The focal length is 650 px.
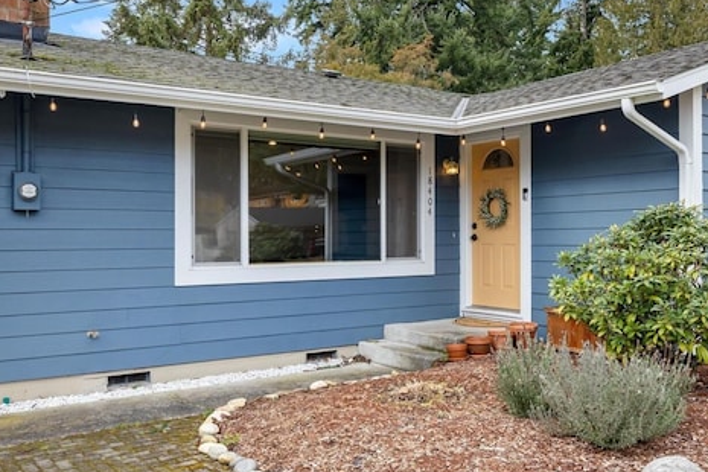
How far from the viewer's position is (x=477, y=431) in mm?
3666

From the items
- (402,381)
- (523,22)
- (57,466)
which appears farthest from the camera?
(523,22)

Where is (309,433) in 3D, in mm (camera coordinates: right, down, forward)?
(-260, 1164, 3823)

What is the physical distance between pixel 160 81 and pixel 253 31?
1502 centimetres

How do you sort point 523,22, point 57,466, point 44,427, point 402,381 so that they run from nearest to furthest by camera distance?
point 57,466 < point 44,427 < point 402,381 < point 523,22

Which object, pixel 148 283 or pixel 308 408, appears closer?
pixel 308 408

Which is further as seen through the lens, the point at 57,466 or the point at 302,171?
the point at 302,171

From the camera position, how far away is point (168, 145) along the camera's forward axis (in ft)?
18.5

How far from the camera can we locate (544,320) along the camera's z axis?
6.50m

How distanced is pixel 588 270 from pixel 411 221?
2.51 meters

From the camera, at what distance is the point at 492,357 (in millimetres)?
5765

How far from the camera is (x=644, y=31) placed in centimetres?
1835

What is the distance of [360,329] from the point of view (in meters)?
6.62

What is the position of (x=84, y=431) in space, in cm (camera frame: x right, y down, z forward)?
(-173, 125, 418)

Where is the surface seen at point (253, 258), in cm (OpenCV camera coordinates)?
(-93, 21, 605)

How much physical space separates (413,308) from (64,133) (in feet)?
12.3

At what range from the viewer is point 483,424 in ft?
12.5

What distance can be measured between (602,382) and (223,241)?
3.61 m

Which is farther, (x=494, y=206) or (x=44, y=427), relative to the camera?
(x=494, y=206)

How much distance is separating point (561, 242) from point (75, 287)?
4.44 meters

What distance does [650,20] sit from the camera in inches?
723

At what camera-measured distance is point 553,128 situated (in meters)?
6.50

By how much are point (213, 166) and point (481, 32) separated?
13466 millimetres
